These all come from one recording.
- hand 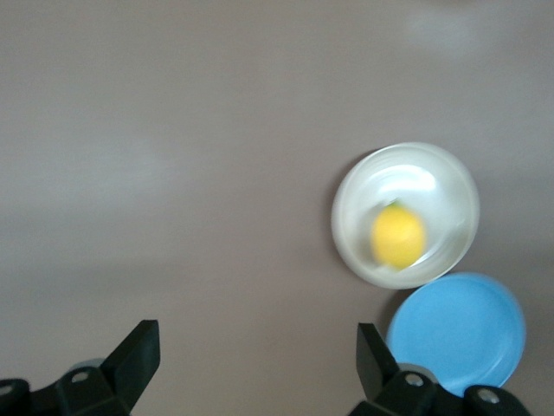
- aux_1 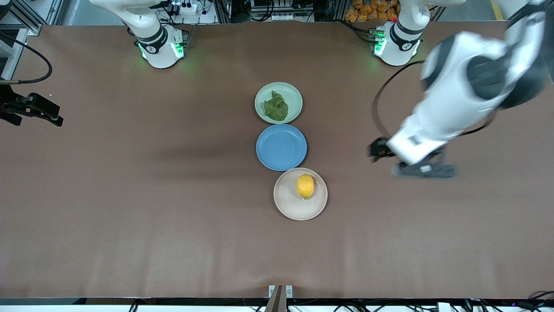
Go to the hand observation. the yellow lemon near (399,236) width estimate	2.8 inches.
